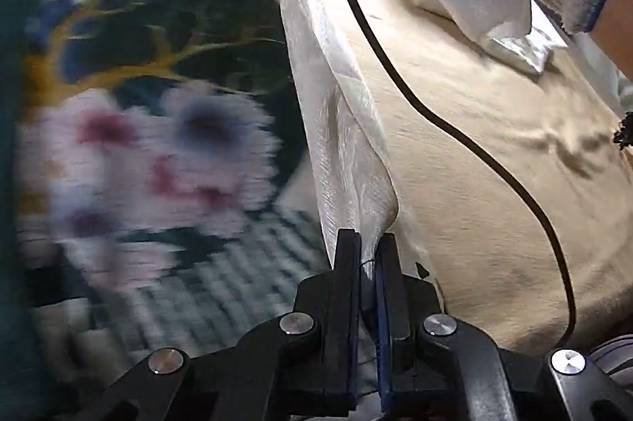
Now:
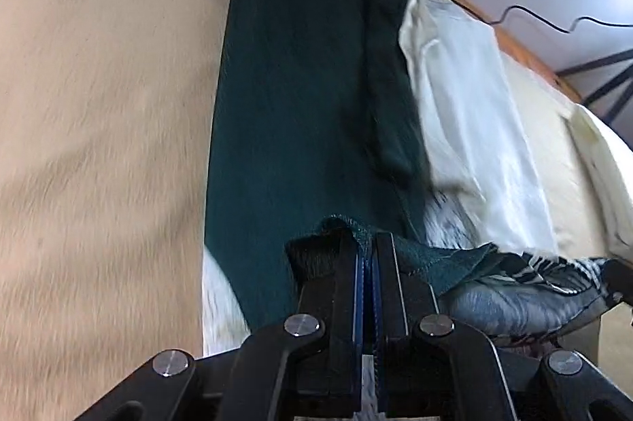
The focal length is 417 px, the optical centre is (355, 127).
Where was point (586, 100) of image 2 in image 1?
out of view
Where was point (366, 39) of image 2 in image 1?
out of view
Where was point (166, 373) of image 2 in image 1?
on the gripper
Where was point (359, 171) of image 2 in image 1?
out of view
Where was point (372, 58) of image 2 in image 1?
out of view
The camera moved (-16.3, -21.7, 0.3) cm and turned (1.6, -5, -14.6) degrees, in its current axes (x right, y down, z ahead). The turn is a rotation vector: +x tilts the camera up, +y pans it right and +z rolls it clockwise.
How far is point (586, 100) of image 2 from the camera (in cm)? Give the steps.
Match in image 1: out of view, so can't triangulate
Estimated depth ≈ 63.8 cm
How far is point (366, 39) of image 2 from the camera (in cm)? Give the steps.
Match in image 1: out of view, so can't triangulate
Estimated depth ≈ 29.0 cm
